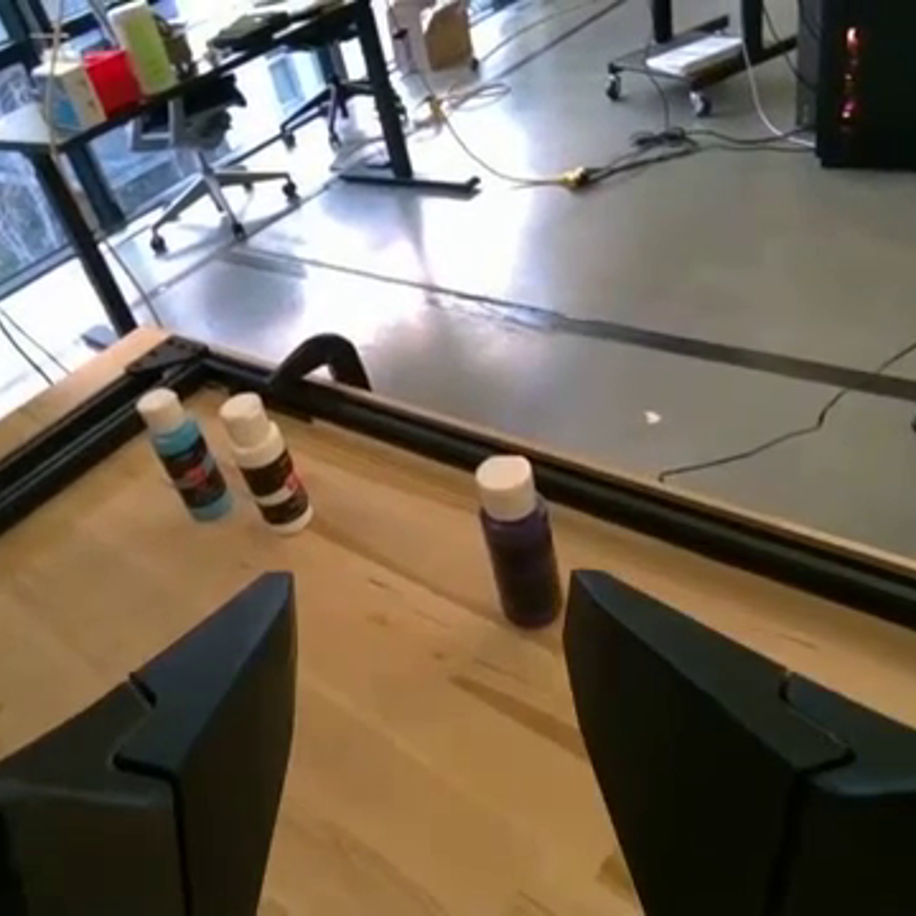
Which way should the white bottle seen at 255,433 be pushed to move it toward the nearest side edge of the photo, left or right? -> Left
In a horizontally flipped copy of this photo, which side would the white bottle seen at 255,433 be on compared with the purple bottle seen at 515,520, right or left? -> Right
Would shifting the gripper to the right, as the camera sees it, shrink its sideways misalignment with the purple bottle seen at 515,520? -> Yes
